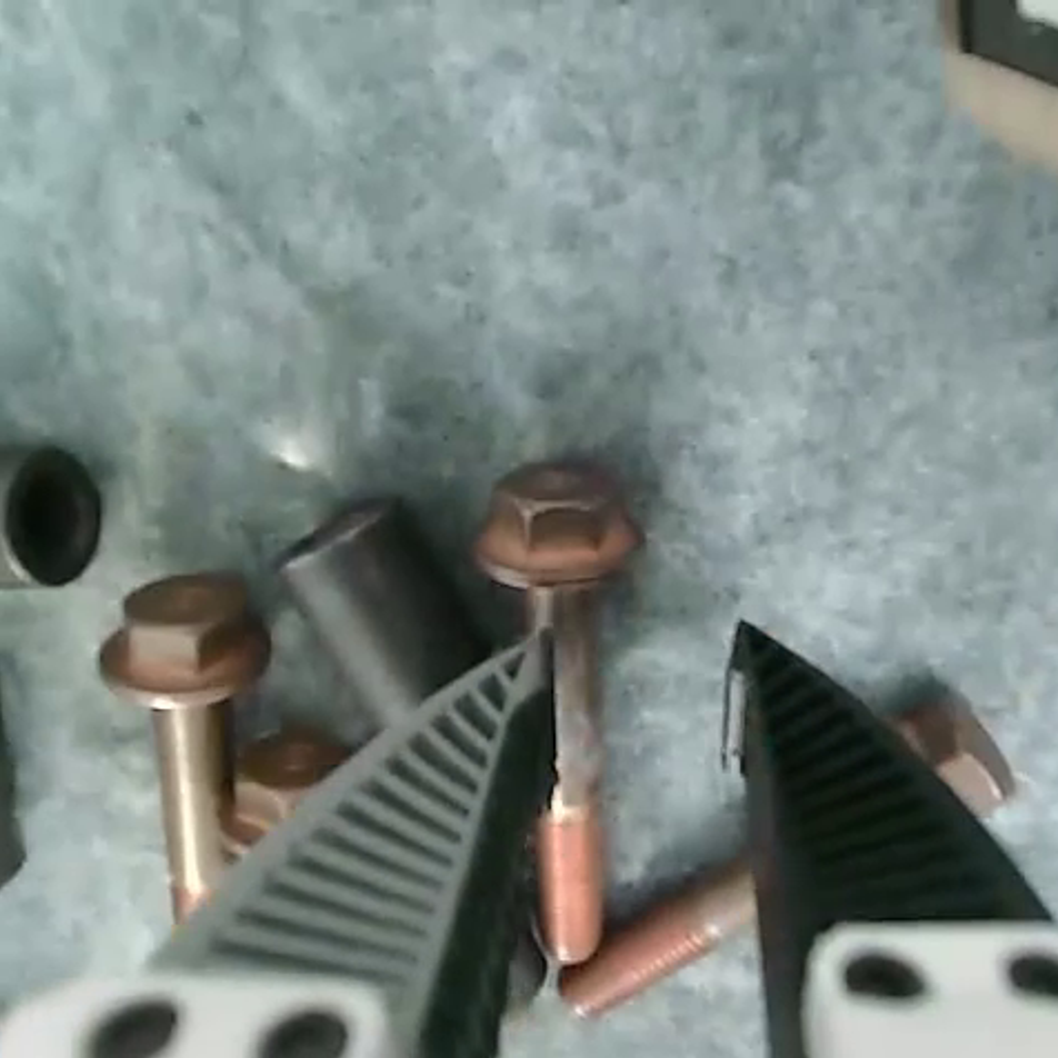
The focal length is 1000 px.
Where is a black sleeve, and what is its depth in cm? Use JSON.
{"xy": [376, 603], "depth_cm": 12.0}
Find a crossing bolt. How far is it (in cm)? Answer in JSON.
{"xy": [681, 930], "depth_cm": 14.4}
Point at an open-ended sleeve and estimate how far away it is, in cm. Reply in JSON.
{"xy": [25, 518], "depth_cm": 12.3}
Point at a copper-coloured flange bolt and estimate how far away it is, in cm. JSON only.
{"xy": [561, 536], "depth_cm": 11.7}
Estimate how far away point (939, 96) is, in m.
0.11
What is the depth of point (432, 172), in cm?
11.6
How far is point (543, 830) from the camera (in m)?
0.14
